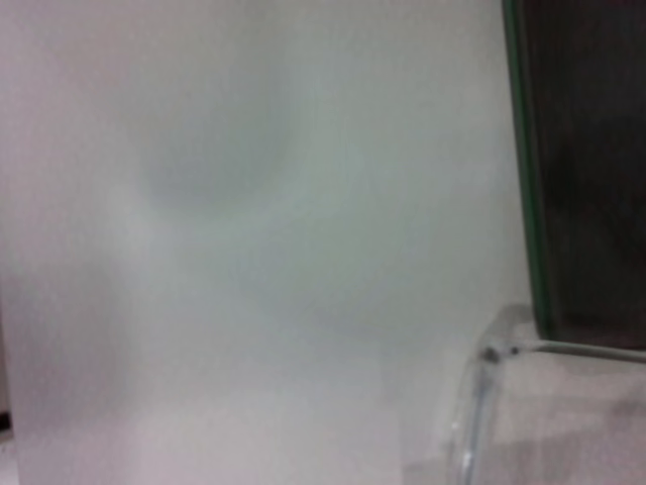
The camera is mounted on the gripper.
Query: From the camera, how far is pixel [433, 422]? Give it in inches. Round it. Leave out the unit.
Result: 9
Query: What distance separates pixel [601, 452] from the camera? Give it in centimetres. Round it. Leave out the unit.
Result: 22
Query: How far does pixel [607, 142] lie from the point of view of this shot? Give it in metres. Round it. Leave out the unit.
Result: 0.22
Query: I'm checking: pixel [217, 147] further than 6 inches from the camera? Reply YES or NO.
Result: YES
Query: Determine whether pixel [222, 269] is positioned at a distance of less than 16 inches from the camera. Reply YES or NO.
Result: YES
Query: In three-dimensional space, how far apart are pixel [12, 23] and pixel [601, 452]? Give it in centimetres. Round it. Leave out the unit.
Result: 29
